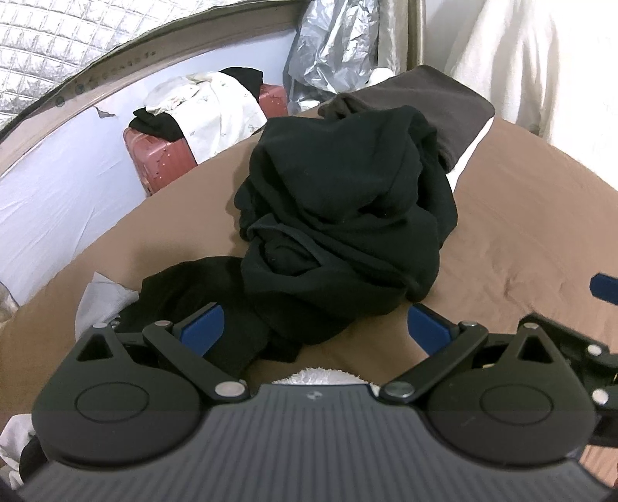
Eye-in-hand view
Input: Depth estimate for the surface at (325, 463), please. (Unit: cm)
Output: 4.3
Input: Estimate depth: the surface at (252, 402). (Unit: cm)
Output: 6.0
Input: How far does the surface at (118, 353) lie from the point of view of this shot, in cm?
Output: 7.2
Input: the depth at the surface at (212, 478), in cm?
Output: 3.7
